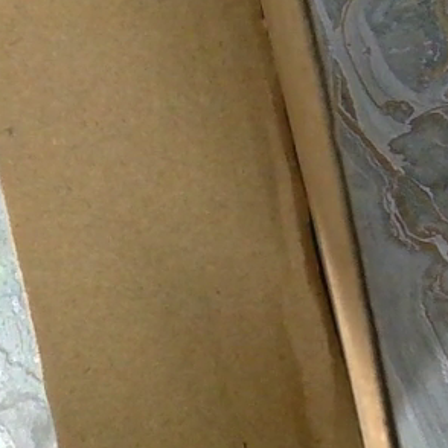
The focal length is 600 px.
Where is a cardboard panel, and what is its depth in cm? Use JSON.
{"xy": [163, 279], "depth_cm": 7.5}
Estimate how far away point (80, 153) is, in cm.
7.6
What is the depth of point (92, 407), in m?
0.076
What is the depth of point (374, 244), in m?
0.194
